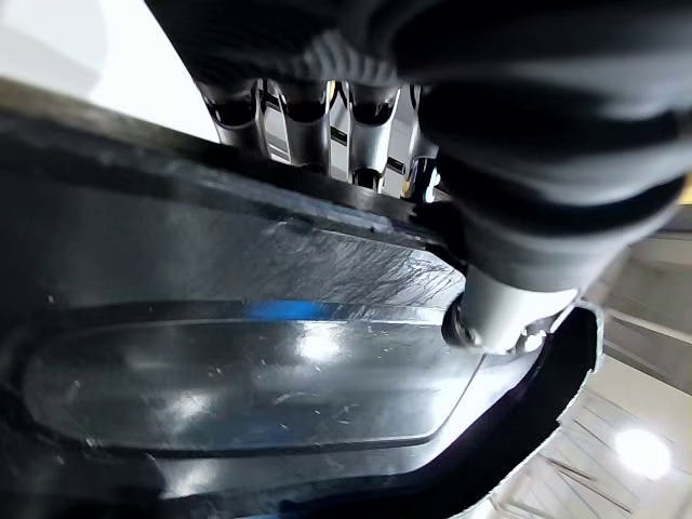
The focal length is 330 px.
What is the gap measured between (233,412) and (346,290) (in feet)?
0.28

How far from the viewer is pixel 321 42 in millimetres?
69

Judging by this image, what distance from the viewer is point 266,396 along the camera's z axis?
0.494ft

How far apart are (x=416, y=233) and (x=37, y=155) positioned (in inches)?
3.64

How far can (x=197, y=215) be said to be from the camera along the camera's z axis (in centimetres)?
8.9

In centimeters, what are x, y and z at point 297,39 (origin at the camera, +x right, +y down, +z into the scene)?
(-1.2, -4.9, 7.0)

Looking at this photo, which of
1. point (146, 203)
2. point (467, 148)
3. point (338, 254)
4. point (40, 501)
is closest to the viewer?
point (467, 148)

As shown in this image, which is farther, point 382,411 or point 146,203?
point 382,411

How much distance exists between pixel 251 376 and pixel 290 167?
9.3 cm

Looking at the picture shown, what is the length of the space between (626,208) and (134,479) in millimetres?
217

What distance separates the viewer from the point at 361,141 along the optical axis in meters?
0.14

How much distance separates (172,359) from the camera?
0.13m

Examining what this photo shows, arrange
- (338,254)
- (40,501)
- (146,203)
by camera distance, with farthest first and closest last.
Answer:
(40,501) → (338,254) → (146,203)

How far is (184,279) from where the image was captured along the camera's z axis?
10.4 cm

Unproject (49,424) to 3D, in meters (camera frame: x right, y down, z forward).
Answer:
(-0.122, 0.062, 0.129)

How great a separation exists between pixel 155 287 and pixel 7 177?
45 millimetres

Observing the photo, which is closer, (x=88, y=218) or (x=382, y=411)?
(x=88, y=218)

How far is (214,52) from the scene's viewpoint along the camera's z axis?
80mm

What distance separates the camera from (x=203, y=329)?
0.390 ft

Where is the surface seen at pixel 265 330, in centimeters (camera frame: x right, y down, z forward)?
(-3.4, 2.3, 12.5)

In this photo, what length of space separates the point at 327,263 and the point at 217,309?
0.04 m

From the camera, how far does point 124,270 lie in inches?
3.82

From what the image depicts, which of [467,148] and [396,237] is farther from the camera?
[396,237]
